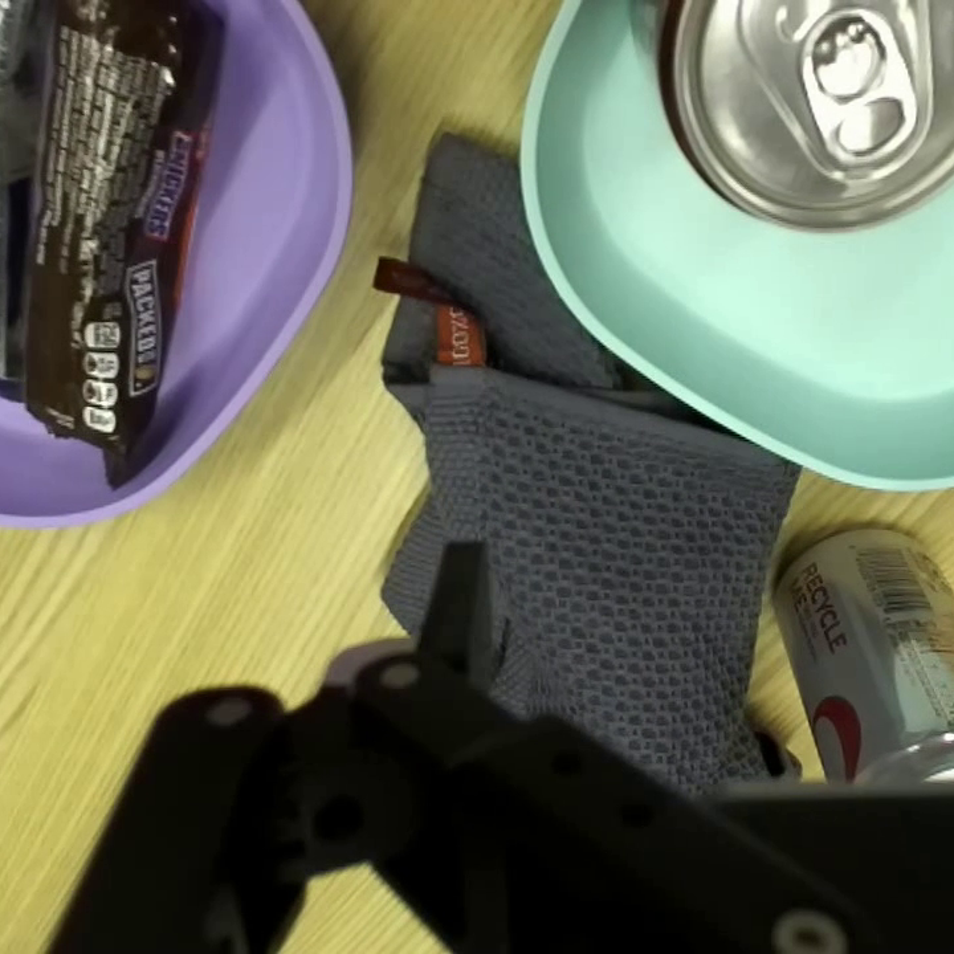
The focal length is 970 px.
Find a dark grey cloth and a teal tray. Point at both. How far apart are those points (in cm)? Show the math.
Dark grey cloth: pixel (624, 557), depth ≈ 27.9 cm
Teal tray: pixel (905, 386), depth ≈ 29.7 cm
Gap across the image ≈ 10.1 cm
Depth gap = 29.7 − 27.9 = 1.8 cm
Total distance = √(gap across the image² + depth gap²) = √(10.1² + 1.8²) = 10.3 cm
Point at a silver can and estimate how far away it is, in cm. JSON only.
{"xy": [892, 649], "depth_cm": 27.0}
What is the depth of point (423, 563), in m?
0.314
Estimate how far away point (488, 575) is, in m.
0.146
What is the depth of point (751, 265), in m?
0.276
